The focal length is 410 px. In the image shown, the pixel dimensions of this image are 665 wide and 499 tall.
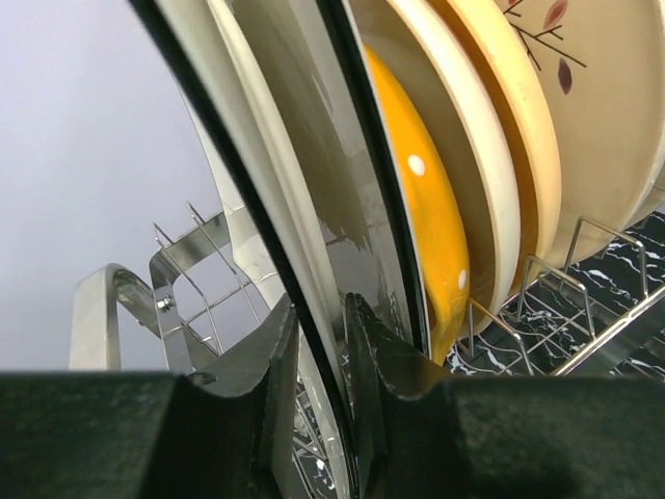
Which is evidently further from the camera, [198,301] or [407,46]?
[198,301]

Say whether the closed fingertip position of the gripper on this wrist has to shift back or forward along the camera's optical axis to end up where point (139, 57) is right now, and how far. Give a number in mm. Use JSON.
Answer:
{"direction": "forward", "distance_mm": 280}

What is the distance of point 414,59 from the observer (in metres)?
0.127

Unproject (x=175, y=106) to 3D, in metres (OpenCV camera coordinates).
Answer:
(-0.185, -0.171, 0.468)

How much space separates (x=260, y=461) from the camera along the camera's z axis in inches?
2.45

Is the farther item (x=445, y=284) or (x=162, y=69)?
(x=162, y=69)

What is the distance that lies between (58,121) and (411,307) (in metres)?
0.465

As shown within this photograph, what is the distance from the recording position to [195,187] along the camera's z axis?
0.524 metres

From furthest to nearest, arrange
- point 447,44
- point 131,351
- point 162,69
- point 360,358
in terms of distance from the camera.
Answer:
1. point 131,351
2. point 162,69
3. point 447,44
4. point 360,358

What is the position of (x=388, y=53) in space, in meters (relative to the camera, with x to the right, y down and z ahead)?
(0.018, -0.067, 0.136)

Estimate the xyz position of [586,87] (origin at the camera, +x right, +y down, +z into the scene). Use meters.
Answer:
(0.098, -0.064, 0.155)

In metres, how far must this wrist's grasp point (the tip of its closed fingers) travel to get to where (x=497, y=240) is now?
0.063

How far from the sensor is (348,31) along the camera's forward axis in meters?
0.065

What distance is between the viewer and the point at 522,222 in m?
0.148

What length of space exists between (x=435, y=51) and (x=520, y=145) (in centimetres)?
4.0

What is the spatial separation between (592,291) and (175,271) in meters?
0.540

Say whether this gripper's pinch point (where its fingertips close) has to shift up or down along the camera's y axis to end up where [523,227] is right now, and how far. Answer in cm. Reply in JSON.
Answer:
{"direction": "up", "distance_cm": 2.9}

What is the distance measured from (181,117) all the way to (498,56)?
0.435m

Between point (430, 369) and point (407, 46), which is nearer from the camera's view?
point (430, 369)

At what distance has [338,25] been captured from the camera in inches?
2.54

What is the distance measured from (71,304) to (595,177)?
0.575 metres

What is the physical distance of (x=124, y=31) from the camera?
413mm

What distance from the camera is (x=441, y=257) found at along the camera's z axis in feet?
0.445

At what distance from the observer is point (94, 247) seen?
1.629 ft

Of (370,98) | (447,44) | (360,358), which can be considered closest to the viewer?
(370,98)

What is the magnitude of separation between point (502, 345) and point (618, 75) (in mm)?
468

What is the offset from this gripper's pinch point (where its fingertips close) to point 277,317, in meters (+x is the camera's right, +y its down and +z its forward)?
(-0.014, -0.001, -0.032)
